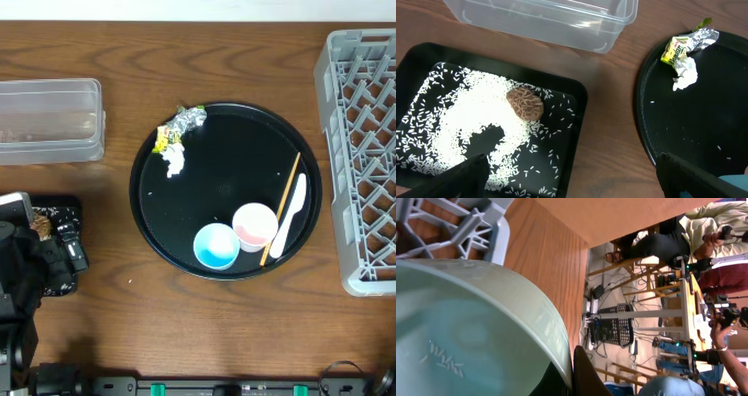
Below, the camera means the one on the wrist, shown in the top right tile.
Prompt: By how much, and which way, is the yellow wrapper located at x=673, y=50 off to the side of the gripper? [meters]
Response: right: 0.184

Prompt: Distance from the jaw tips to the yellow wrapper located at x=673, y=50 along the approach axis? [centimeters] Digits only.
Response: 26.1

